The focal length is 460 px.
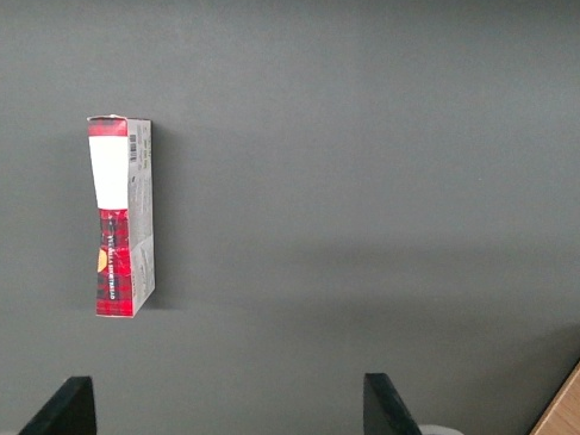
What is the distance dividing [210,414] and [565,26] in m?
0.627

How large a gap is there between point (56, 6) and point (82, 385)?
0.501 m

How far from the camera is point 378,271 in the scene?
576mm

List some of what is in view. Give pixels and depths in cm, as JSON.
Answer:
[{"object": "carton", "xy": [120, 215], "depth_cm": 44.5}]

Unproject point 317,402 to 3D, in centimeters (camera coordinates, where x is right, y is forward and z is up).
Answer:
(3.6, 60.5, -24.4)

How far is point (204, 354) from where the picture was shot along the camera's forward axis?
22.87 inches

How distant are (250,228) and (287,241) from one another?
0.156ft

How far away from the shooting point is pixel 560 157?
56.5 centimetres

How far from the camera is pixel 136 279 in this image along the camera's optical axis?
476 mm

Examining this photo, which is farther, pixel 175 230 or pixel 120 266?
pixel 175 230

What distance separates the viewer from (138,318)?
57.7 cm

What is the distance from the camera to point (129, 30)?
0.503 m

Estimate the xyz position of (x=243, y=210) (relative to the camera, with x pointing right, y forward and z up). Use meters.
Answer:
(-0.056, 0.551, 0.008)

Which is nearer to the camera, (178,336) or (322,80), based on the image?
(322,80)

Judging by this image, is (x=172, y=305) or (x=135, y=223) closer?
(x=135, y=223)

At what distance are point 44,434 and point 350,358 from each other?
20.76 inches

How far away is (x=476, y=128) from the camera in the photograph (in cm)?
55.0

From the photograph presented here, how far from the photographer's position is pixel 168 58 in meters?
0.512
